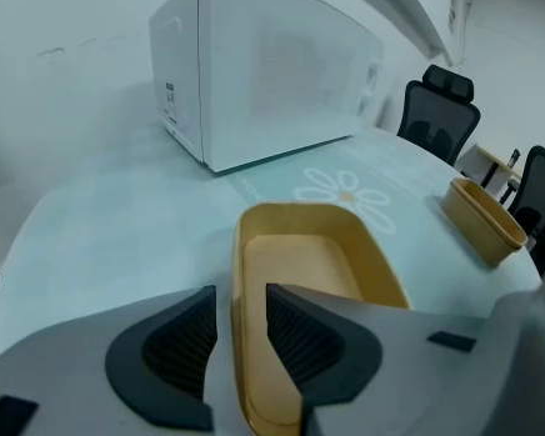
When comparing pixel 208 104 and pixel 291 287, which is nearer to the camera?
pixel 291 287

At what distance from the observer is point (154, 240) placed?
16.5cm

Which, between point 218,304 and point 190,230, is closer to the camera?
point 218,304

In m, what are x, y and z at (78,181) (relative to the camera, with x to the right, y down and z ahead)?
(-0.295, -0.048, 0.194)

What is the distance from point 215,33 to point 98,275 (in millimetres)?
253

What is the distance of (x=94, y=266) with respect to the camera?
0.418ft

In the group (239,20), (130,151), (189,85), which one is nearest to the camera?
(239,20)

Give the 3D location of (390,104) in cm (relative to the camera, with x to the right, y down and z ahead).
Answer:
(95.5, -84.2, 123.1)

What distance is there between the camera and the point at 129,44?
265mm

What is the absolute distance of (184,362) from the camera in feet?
0.25

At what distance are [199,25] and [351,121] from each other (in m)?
0.39

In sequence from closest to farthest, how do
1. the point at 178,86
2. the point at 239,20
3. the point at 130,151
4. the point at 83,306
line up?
the point at 83,306
the point at 239,20
the point at 178,86
the point at 130,151

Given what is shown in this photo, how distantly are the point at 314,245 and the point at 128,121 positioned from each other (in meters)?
0.57

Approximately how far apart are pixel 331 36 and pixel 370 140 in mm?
343

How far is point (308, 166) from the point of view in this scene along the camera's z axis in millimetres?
319

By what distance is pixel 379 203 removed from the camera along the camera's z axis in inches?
10.96

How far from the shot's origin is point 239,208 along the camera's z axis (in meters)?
0.22

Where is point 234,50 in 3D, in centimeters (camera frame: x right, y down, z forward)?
(-3.3, -17.0, 14.6)

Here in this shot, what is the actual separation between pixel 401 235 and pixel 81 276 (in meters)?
0.36

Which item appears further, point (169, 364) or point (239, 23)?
point (239, 23)

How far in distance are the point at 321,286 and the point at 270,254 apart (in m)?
0.05

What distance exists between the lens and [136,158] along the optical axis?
0.26 m

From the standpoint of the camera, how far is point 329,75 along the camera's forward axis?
0.868ft
